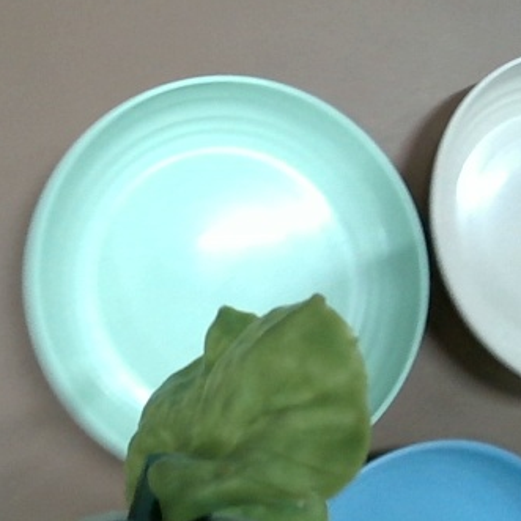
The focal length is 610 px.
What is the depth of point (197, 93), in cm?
31.3
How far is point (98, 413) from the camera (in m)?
0.282
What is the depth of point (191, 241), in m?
0.317
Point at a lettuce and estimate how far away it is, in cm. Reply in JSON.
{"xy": [262, 416], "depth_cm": 13.7}
